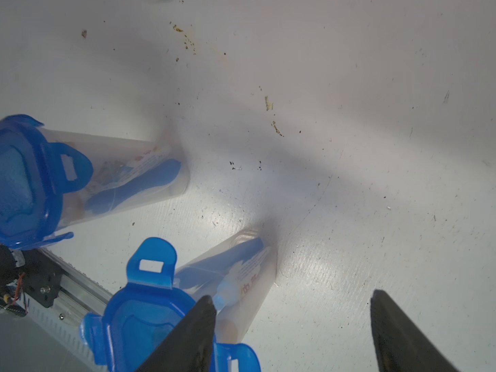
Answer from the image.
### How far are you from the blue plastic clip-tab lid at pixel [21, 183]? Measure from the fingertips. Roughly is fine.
20 centimeters

